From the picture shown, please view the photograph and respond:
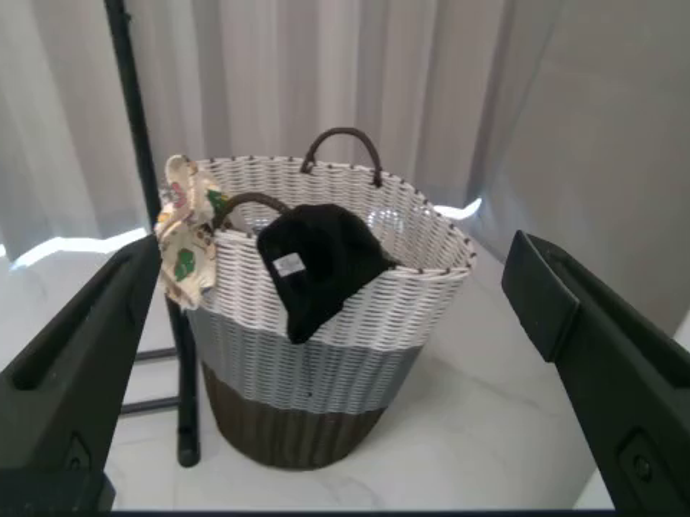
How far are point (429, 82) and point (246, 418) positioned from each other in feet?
3.498

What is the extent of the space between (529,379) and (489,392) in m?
0.108

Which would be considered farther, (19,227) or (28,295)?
(19,227)

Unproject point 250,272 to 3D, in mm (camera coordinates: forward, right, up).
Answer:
(599, -123, -18)

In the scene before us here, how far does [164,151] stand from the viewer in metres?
1.268

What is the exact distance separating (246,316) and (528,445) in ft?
2.003

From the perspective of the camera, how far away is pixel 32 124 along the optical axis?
45.10 inches

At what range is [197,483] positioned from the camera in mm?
782

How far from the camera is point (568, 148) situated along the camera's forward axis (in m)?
1.241

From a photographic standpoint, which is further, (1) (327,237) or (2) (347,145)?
(2) (347,145)

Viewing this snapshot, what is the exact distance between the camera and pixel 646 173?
104.9cm

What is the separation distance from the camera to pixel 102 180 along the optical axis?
1.282 m

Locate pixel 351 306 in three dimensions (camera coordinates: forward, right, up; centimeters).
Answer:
(60.6, 0.7, -6.2)

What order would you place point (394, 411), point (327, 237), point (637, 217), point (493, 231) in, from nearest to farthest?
1. point (327, 237)
2. point (394, 411)
3. point (637, 217)
4. point (493, 231)

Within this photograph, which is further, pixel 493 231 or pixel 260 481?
pixel 493 231

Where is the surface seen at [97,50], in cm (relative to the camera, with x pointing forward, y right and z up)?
(109.5, -61.4, 51.6)

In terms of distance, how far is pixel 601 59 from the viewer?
3.812 ft

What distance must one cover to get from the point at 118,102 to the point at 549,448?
1272mm

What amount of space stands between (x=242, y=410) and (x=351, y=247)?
0.393 metres

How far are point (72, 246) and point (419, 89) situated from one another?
111.1cm

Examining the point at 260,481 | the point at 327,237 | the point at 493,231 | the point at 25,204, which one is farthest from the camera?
the point at 493,231

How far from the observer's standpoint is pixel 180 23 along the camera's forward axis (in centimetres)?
110.9

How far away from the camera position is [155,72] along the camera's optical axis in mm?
1157
